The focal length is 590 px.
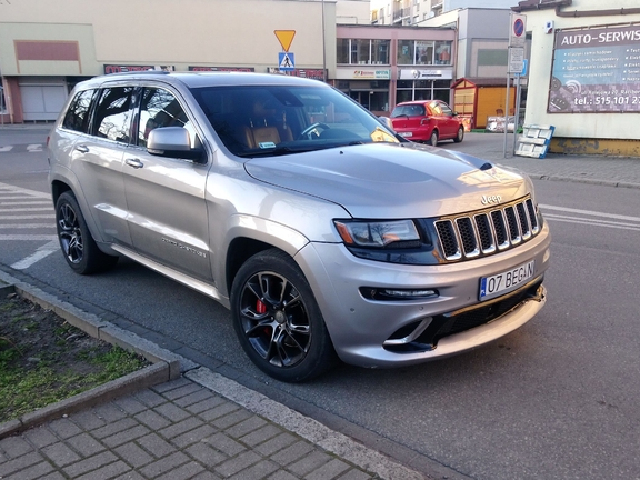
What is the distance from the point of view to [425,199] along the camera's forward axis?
129 inches

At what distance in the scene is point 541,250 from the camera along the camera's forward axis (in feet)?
12.5

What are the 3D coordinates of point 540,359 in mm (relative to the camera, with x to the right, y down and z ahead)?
(1460, 791, 3939)

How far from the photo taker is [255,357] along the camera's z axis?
3.80 m

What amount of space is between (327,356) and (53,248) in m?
5.01

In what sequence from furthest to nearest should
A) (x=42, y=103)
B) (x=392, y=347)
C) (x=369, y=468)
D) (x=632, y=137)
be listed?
(x=42, y=103) > (x=632, y=137) > (x=392, y=347) > (x=369, y=468)

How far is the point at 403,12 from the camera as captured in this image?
72748mm

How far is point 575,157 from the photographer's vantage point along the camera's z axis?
52.1ft

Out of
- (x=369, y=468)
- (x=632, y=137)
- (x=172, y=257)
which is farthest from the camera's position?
(x=632, y=137)

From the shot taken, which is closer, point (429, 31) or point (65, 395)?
point (65, 395)

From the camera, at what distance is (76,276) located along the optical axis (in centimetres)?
597

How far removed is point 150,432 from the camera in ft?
9.83

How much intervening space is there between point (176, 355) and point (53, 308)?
1.34 meters

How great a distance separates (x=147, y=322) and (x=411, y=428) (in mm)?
2442

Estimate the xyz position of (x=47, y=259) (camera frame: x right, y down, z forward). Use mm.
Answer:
(-3087, 220, 6640)

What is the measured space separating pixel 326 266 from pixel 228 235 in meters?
0.85

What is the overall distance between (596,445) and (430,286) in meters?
1.14

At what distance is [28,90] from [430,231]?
46.6 m

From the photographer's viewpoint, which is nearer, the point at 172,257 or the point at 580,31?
the point at 172,257

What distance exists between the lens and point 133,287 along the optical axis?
5.56 m

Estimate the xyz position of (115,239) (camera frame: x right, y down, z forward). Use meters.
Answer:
(-1.81, 0.00, 5.18)

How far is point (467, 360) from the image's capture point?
3.93 metres

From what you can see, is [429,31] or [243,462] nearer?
[243,462]
